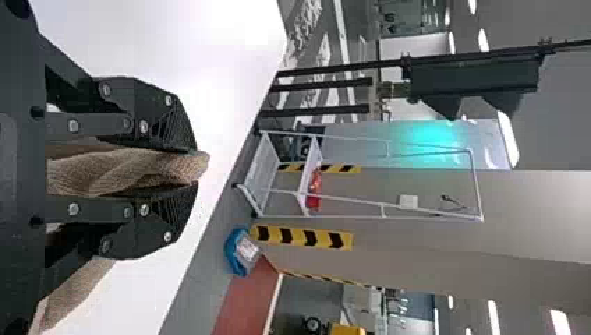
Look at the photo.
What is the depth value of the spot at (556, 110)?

about 3.37 m

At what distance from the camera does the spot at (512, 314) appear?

about 4.46 m

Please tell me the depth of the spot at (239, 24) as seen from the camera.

about 0.64 m

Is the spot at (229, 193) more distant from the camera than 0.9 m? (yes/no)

yes

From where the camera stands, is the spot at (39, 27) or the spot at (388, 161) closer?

the spot at (39, 27)

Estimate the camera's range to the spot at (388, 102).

about 9.99 m

